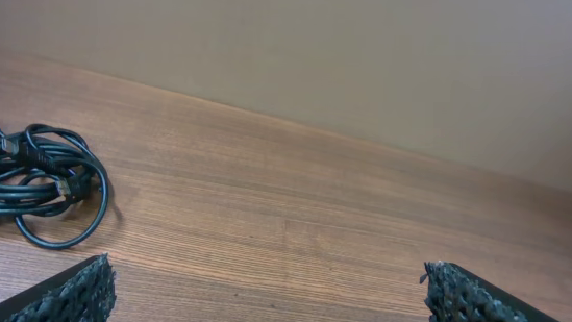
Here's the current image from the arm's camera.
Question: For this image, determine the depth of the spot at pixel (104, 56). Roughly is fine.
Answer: about 57 centimeters

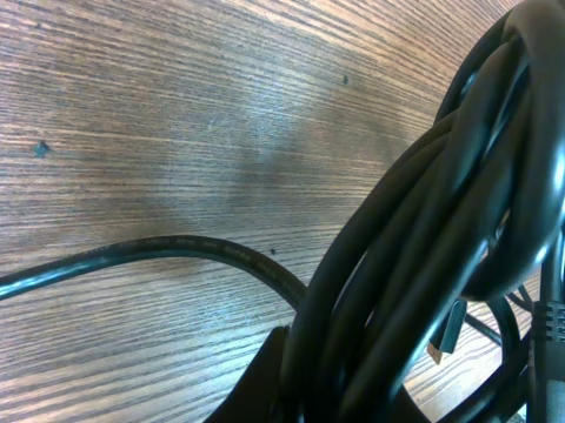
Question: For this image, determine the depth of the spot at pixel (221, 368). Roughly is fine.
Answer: about 17 centimeters

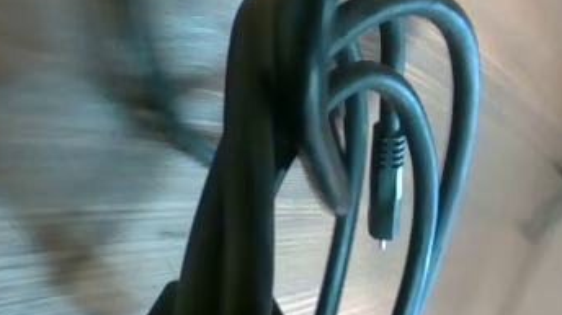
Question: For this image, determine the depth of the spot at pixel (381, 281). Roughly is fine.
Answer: about 33 centimeters

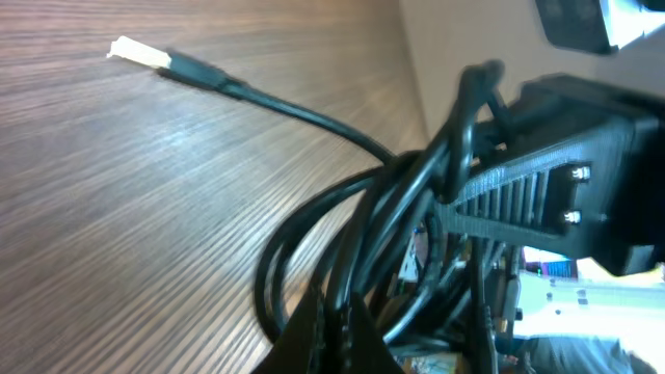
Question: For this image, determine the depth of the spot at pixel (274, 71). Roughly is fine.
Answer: about 32 centimeters

